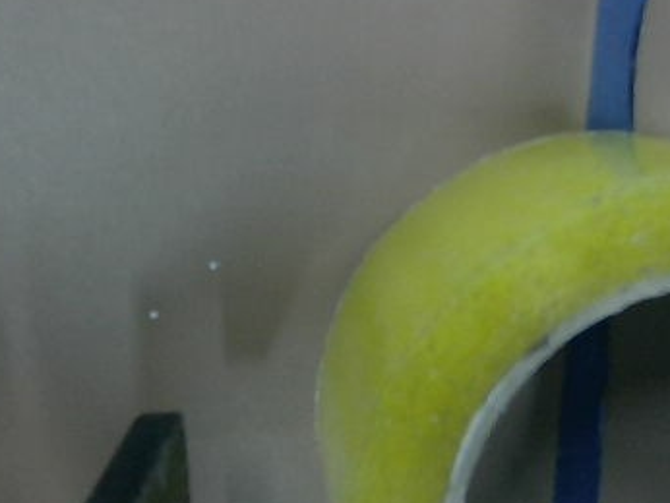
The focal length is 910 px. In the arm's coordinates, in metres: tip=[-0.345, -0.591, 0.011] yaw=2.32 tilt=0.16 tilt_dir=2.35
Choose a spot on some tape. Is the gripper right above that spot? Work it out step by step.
Tape: pixel (562, 231)
Spot straight below the gripper: (437, 394)
Gap right in the picture ≈ 0.008 m
Gap up in the picture ≈ 0.043 m
Picture right, in the arm's axes = (cos(yaw), sin(yaw)) = (cos(2.32), sin(2.32)) = (-0.681, 0.732)
Picture up, in the arm's axes = (-sin(yaw), cos(yaw)) = (-0.732, -0.681)
Move = gap right · picture right + gap up · picture up = 0.008 · (-0.681, 0.732) + 0.043 · (-0.732, -0.681) = (-0.037, -0.023) m
New position = tip + move = (-0.345, -0.591) + (-0.037, -0.023) = (-0.382, -0.614) m
Distance to move = √((-0.037)² + (-0.023)²) = 0.044 m
Lined up (within 0.02 m)? 0.044 ≥ 0.02, so no
